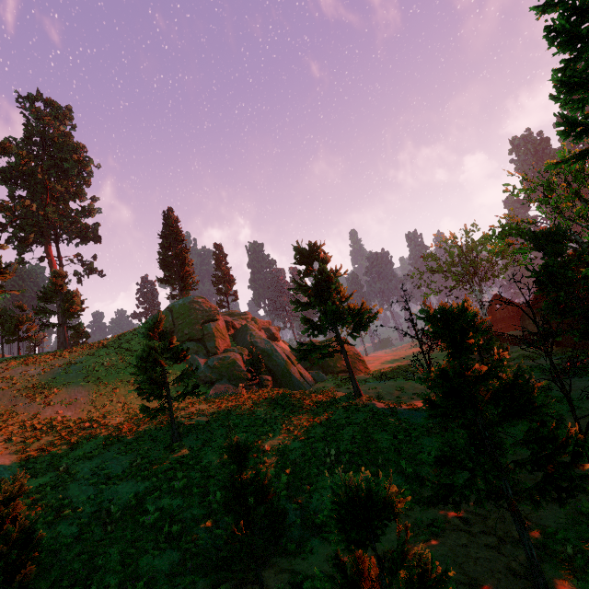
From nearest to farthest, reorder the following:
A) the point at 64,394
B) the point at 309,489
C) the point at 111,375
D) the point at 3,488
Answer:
the point at 3,488, the point at 309,489, the point at 64,394, the point at 111,375

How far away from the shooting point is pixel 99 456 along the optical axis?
41.0 feet

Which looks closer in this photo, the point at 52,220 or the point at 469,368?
the point at 469,368

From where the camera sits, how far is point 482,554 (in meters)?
7.31

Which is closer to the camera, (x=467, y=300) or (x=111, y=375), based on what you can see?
(x=467, y=300)

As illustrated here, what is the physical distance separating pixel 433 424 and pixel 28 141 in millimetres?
62655

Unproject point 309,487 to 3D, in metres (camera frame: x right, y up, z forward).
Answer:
(0.55, -7.03, 10.73)

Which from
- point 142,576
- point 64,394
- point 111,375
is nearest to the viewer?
point 142,576

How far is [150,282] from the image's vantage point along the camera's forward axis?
78.2m

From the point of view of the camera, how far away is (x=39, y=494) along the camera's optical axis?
34.0 feet

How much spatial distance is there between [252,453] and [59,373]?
21113mm

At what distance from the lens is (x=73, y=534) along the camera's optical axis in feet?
29.7

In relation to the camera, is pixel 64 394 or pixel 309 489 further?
pixel 64 394

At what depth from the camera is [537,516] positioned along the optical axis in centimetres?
836

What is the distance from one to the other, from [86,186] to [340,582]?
63239 mm

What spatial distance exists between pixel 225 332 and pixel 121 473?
63.2 ft

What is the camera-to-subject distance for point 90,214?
48.1 meters

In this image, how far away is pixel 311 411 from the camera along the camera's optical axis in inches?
682

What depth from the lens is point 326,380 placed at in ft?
99.9

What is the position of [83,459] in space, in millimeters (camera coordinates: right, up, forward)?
(-8802, -6885, 12273)

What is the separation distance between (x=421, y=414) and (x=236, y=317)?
3159 cm

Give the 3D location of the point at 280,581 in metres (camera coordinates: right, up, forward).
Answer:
(-0.35, -7.10, 7.30)

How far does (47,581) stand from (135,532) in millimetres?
2120
